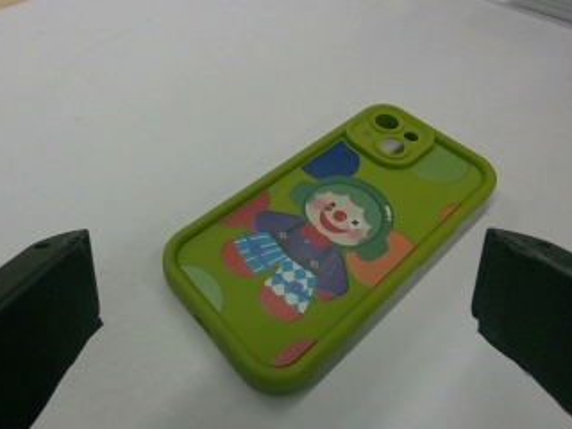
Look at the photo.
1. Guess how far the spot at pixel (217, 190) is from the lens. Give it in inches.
7.4in
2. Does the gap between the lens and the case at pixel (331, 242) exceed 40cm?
no
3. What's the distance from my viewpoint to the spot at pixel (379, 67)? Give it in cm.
26.4cm
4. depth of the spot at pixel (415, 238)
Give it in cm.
17.3cm
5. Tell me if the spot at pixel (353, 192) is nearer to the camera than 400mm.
yes
